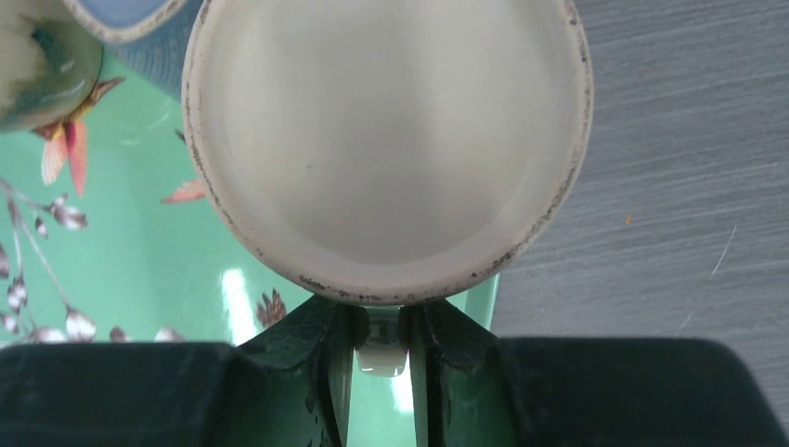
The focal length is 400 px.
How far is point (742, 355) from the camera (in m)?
0.219
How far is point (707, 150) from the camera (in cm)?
20.7
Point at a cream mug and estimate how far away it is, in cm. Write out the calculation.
Location: (387, 116)
Opposite edges: (191, 153), (584, 153)
Apparent size = 584 − 191 = 393 px
Real size ≈ 8.3 cm
Depth = focal length × real size ÷ apparent size = 400 × 8.3 ÷ 393 = 8.4 cm
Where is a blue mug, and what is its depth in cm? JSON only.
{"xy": [140, 27], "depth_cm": 12.2}
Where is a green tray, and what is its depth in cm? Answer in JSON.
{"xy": [160, 279], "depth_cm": 22.4}
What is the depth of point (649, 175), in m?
0.210
